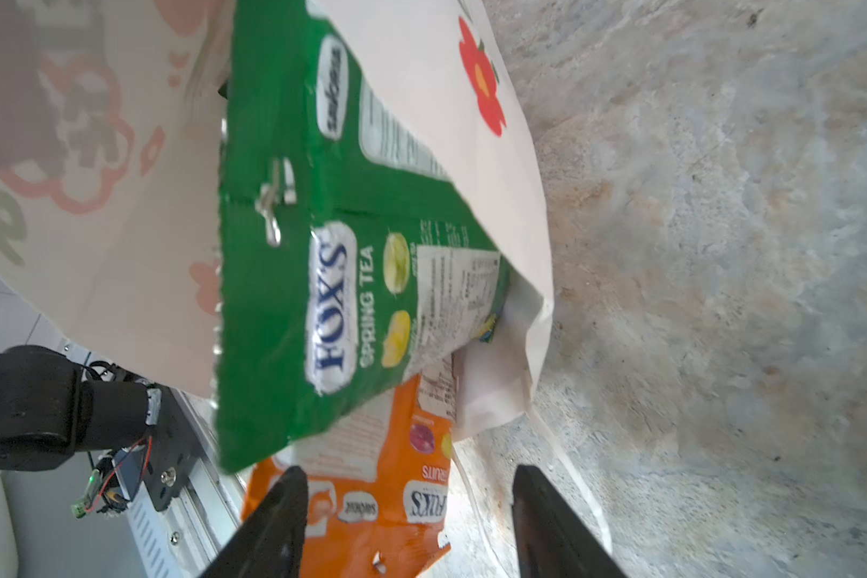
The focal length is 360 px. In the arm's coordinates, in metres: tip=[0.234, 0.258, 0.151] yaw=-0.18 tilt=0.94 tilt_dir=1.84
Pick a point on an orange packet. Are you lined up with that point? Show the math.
Orange packet: pixel (354, 493)
Going straight down, the gripper lands at: (528, 450)
Error right in the image ≈ -0.028 m
Error up in the image ≈ -0.006 m
Image right, in the arm's axes = (cos(yaw), sin(yaw)) = (cos(-0.18), sin(-0.18)) = (0.984, -0.179)
Image up, in the arm's axes = (-sin(yaw), cos(yaw)) = (0.179, 0.984)
Move = error right · image right + error up · image up = -0.028 · (0.984, -0.179) + (-0.006) · (0.179, 0.984) = (-0.029, -0.001) m
Goal = tip + move = (0.234, 0.258) + (-0.029, -0.001) = (0.205, 0.257) m
Length of the move = √((-0.029)² + (-0.001)²) = 0.029 m
Lined up (within 0.02 m)? 0.029 ≥ 0.02, so no
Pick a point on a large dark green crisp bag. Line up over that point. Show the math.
Large dark green crisp bag: pixel (364, 267)
Going straight down, the gripper lands at: (528, 450)
Error right in the image ≈ 0.002 m
Error up in the image ≈ 0.048 m
Image right, in the arm's axes = (cos(yaw), sin(yaw)) = (cos(-0.18), sin(-0.18)) = (0.984, -0.179)
Image up, in the arm's axes = (-sin(yaw), cos(yaw)) = (0.179, 0.984)
Move = error right · image right + error up · image up = 0.002 · (0.984, -0.179) + 0.048 · (0.179, 0.984) = (0.011, 0.047) m
Goal = tip + move = (0.234, 0.258) + (0.011, 0.047) = (0.245, 0.305) m
Length of the move = √(0.011² + 0.047²) = 0.048 m
Lined up already (within 0.02 m)? 0.048 ≥ 0.02, so no
